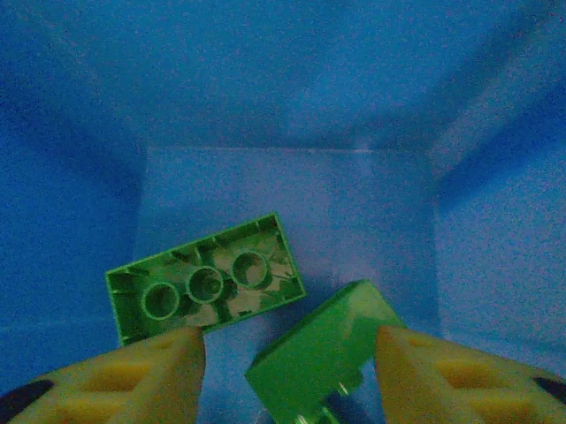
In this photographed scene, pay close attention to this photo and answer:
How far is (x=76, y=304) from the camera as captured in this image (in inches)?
4.35

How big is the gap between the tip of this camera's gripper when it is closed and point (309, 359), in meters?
0.015

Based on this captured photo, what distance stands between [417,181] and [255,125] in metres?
0.071

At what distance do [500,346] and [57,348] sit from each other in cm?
13.0

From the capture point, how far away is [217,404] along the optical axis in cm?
12.7

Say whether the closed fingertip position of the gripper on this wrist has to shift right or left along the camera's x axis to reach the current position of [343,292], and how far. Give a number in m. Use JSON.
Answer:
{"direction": "right", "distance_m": 0.019}

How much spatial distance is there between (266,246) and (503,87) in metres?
0.093

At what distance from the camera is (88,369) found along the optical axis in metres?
0.068

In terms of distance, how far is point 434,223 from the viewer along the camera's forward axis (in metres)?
0.140

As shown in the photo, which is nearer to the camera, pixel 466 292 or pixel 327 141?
pixel 466 292

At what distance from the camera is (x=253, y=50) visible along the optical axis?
92 millimetres

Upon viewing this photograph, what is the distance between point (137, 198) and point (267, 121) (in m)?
0.065

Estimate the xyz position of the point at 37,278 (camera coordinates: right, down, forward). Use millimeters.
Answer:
(-68, 18, 95)

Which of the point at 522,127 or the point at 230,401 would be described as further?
the point at 230,401

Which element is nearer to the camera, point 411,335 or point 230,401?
point 411,335

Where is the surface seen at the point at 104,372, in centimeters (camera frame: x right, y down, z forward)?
(-3.7, 3.2, 7.0)

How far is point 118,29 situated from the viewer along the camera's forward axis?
0.283 feet

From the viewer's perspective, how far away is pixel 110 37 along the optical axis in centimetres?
8.9

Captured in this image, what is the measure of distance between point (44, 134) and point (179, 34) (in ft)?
0.154

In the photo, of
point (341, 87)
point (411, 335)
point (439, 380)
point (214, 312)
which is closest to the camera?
point (439, 380)

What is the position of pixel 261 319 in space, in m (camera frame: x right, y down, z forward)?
(-0.009, 0.041, 0.136)

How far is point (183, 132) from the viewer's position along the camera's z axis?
141 mm

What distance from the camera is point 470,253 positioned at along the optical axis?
4.51 inches

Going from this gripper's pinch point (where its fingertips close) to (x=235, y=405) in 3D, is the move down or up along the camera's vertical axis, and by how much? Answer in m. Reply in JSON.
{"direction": "down", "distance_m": 0.036}

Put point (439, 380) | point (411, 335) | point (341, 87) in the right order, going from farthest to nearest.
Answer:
1. point (341, 87)
2. point (411, 335)
3. point (439, 380)

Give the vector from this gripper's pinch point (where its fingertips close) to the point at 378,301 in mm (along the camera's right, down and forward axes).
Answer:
(28, -8, 14)

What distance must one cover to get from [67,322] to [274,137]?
97mm
